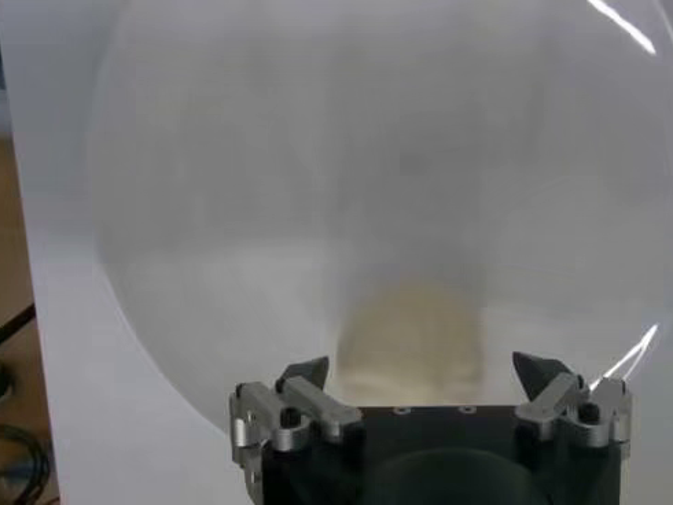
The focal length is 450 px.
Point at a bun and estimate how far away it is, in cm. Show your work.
Location: (411, 339)
Endpoints: (338, 343), (481, 343)
Span in the image = 481 − 338 = 143 px
True span ≈ 8.2 cm
Depth = focal length × true span / span in the image = 450 × 8.2 / 143 = 25.8 cm
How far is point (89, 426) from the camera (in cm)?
24.6
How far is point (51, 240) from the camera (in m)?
0.233
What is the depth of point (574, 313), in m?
0.264
